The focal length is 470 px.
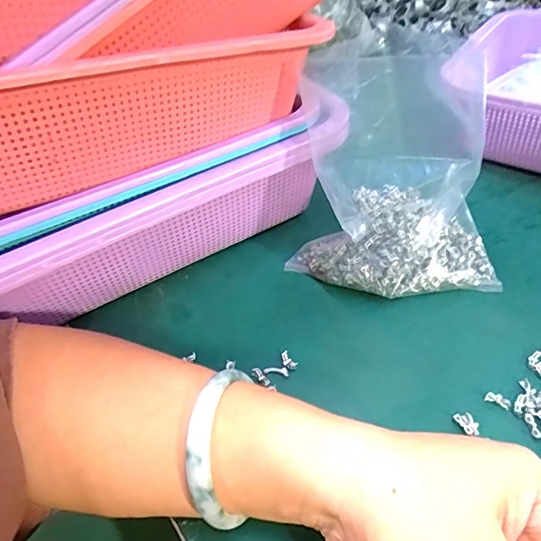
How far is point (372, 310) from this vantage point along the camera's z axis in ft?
1.057

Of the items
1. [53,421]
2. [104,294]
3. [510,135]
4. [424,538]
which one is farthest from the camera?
[510,135]

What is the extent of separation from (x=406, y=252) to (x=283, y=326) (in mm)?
96

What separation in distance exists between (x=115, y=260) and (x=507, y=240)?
288 mm

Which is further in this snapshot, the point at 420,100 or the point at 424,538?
the point at 420,100

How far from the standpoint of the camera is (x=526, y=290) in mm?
325

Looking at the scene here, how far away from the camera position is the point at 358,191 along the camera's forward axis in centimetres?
34.1

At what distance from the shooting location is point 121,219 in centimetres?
26.9

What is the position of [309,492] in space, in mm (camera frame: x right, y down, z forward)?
(15, 85, 178)

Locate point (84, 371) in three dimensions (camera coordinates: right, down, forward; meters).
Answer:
(-0.090, 0.049, 0.226)

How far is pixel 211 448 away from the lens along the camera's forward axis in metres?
0.196

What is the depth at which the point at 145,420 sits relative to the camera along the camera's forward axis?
0.686ft

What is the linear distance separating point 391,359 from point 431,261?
0.078 meters

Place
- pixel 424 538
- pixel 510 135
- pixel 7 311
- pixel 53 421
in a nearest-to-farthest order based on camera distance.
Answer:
pixel 424 538 < pixel 53 421 < pixel 7 311 < pixel 510 135

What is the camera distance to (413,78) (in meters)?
0.333

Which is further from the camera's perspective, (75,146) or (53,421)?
(75,146)

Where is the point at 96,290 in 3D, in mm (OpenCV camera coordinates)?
(-116, 13, 312)

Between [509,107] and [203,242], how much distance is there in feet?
0.830

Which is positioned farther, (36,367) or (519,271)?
(519,271)

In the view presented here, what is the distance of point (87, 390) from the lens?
8.61 inches

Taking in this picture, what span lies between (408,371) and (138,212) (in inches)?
7.41

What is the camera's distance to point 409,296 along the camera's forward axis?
326 millimetres

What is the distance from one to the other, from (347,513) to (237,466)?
0.048 metres
